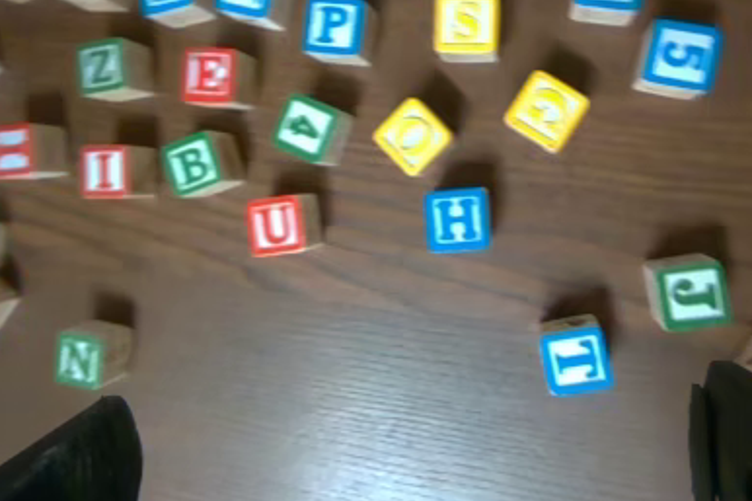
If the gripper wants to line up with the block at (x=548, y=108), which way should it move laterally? right
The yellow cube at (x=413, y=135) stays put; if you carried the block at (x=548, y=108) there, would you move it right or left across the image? left
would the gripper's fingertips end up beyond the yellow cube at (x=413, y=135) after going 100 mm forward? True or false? false
